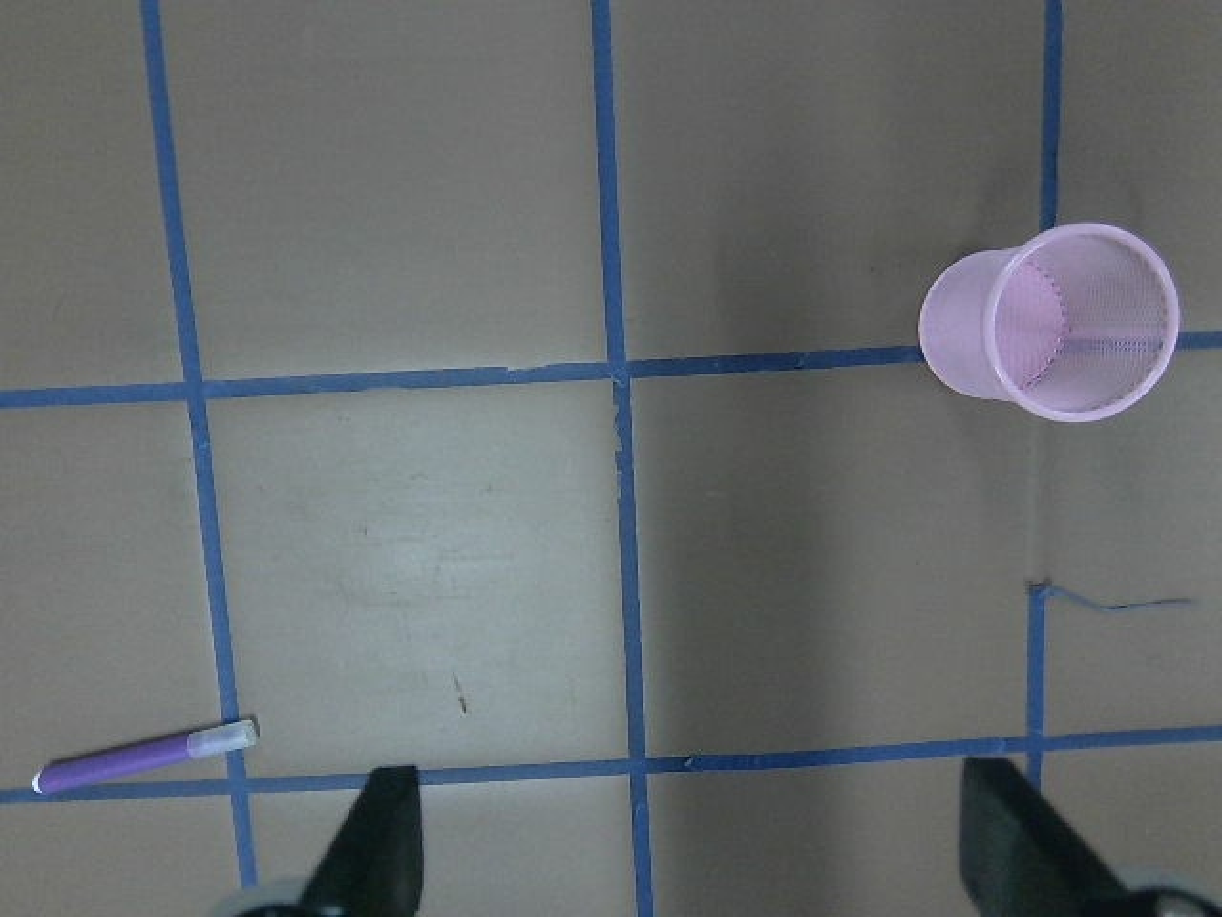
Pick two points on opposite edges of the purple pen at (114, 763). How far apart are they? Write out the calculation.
True size ≈ 13.7 cm
Endpoints: (34, 782), (257, 730)
Size in the image = sqrt((257 - 34)^2 + (782 - 730)^2) = 229 px
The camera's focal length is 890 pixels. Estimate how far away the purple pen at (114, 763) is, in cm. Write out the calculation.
Distance from the camera = focal length * true size / size in the image = 890 * 13.7 / 229 = 53.2 cm
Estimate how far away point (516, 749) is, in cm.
52.9
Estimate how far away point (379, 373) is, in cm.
49.5
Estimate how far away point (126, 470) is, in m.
0.501
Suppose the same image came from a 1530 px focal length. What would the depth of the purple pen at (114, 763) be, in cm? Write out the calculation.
Distance from the camera = focal length * true size / size in the image = 1530 * 13.7 / 229 = 91.5 cm
